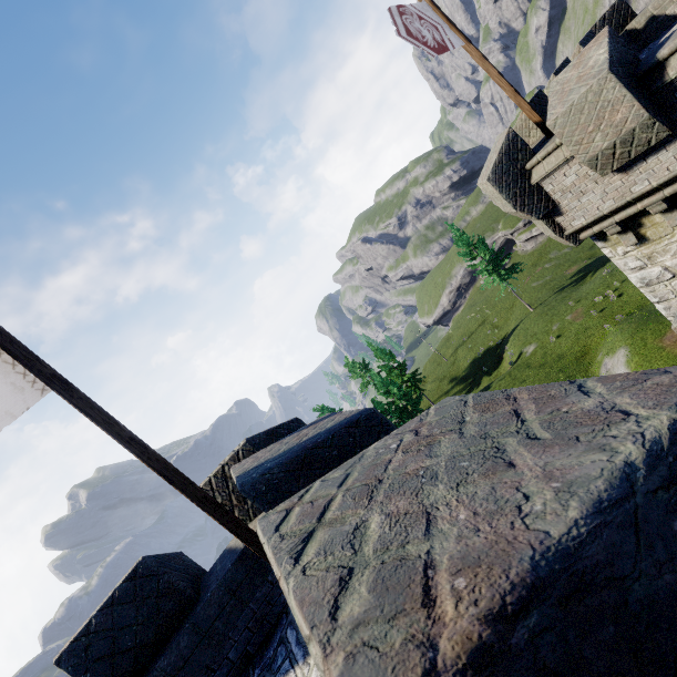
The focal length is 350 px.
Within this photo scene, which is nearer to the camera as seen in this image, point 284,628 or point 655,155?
point 284,628

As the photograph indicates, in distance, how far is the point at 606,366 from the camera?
25.0 meters

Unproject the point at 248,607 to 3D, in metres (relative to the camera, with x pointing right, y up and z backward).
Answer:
(-1.21, -3.65, -4.86)

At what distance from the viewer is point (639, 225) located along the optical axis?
28.9ft

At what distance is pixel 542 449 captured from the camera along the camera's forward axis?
1.00 metres

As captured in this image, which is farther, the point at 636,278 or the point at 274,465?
the point at 636,278

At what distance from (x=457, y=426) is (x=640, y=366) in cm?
2659

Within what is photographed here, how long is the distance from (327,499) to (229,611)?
4.65 m

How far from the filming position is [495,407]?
155 centimetres

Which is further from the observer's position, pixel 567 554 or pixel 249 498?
pixel 249 498

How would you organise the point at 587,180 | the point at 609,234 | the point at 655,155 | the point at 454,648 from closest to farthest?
the point at 454,648 → the point at 655,155 → the point at 587,180 → the point at 609,234

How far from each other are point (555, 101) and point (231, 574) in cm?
1075

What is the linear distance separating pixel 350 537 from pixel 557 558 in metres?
0.58

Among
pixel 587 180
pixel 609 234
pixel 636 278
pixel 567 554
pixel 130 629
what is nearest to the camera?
pixel 567 554

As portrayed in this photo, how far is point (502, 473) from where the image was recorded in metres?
0.98

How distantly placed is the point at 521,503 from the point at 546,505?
6 cm

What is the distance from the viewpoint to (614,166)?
7.59 m

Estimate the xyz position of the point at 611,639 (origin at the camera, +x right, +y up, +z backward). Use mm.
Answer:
(482, -531, -621)

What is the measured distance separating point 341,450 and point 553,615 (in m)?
2.55

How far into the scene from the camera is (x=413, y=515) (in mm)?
1002

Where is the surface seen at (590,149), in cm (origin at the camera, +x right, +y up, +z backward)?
(538, 405, -745)

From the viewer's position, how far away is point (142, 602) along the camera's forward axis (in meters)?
4.73

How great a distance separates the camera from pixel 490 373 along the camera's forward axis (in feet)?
144
